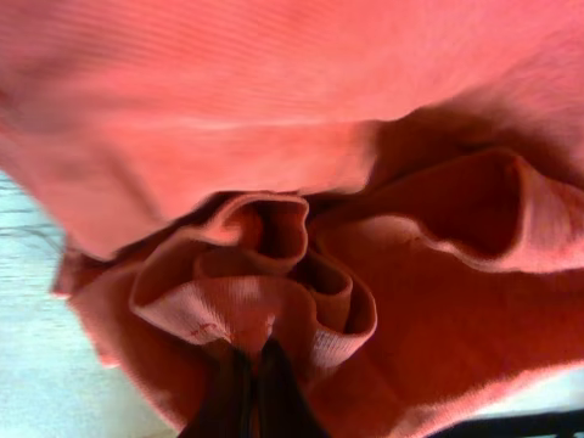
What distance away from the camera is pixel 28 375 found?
0.205m

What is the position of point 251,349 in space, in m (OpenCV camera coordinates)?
(-0.009, 0.028, 0.085)

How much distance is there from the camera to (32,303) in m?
0.154

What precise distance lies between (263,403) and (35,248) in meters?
0.109

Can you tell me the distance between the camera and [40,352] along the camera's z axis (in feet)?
0.612

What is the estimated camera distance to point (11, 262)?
13.4cm

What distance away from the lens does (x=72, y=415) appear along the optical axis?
0.262 meters

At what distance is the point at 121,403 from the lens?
254 mm

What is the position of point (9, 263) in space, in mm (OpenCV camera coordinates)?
(-103, 16, 134)

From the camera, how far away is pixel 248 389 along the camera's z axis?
7.0 centimetres

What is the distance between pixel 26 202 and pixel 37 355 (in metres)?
0.116

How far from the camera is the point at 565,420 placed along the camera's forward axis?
0.433 meters

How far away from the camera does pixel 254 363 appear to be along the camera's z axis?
0.079 m

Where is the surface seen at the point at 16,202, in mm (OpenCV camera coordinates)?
(-85, -5, 114)
